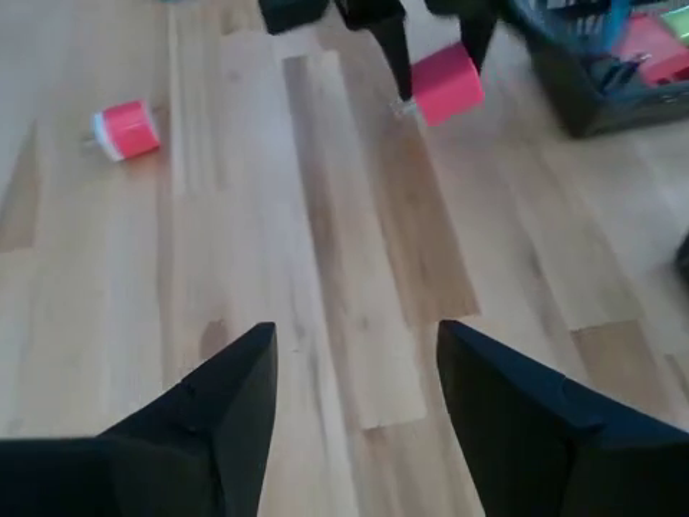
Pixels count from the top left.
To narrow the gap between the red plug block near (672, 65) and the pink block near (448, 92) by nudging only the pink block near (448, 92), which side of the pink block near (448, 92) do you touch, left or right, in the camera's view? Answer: left
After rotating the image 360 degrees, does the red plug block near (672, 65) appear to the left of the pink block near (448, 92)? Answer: no
